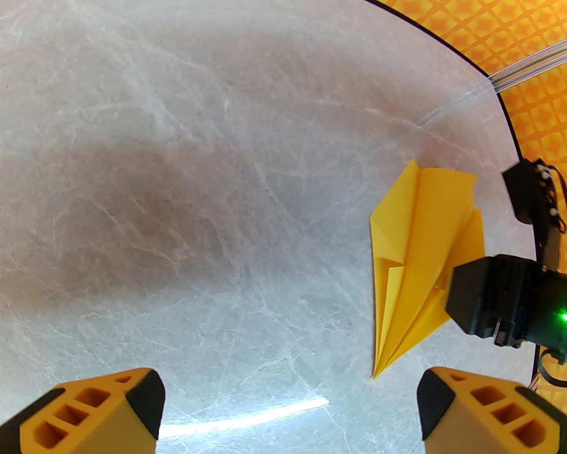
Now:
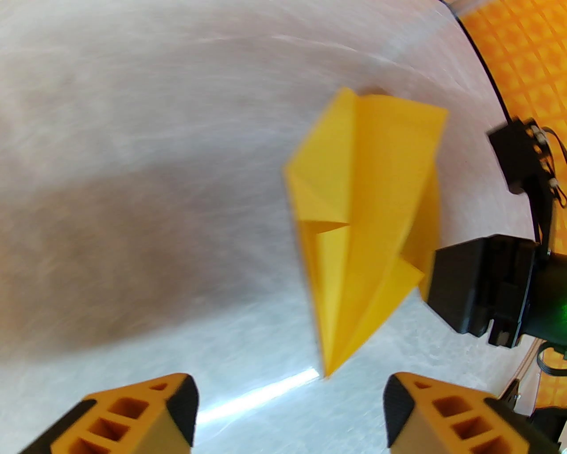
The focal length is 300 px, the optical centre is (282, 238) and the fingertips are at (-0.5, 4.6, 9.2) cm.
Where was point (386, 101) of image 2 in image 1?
[439, 172]
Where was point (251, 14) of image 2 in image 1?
[353, 85]
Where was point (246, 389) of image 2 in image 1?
[320, 376]
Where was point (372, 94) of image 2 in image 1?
[430, 167]
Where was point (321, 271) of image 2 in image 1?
[384, 295]
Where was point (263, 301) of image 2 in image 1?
[343, 311]
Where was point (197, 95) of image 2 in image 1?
[317, 148]
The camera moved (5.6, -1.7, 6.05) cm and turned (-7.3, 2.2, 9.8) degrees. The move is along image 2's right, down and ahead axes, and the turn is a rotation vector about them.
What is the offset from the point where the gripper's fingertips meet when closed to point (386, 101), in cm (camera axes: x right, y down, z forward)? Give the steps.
In image 1: (439, 172)
Lens distortion: too large to triangulate
Depth ≈ 19.4 cm
Right of the camera ≈ 7.8 cm
Down from the camera ≈ -10.2 cm
Offset = (right, down, depth) - fingertips = (7.8, -10.2, 19.4) - (-0.5, 4.6, 9.2) = (8.3, -14.8, 10.2) cm
Would closing now pinch that exact spot? no
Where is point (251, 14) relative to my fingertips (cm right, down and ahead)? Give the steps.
In image 1: (353, 85)
Lens distortion: too large to triangulate
Depth ≈ 18.3 cm
Right of the camera ≈ -2.5 cm
Down from the camera ≈ -17.8 cm
Offset = (right, down, depth) - fingertips = (-2.5, -17.8, 18.3) - (-0.5, 4.6, 9.2) = (-2.0, -22.4, 9.1) cm
Would closing now pinch that exact spot? no
